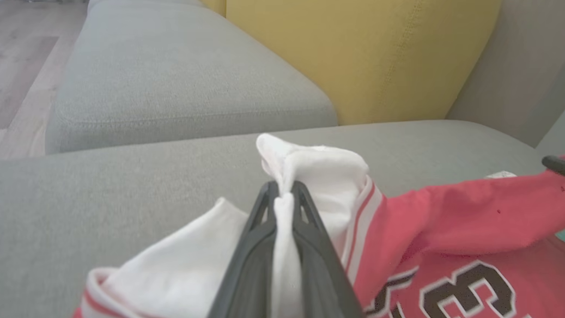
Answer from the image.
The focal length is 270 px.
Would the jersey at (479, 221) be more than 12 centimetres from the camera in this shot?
yes
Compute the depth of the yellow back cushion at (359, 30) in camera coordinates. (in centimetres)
It's roughly 59.4 centimetres from the lens.
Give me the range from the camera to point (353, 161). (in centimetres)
About 12.1 centimetres.
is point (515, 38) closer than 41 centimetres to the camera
no
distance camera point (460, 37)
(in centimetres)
It's about 55.5 centimetres away.
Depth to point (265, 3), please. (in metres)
0.967 metres.
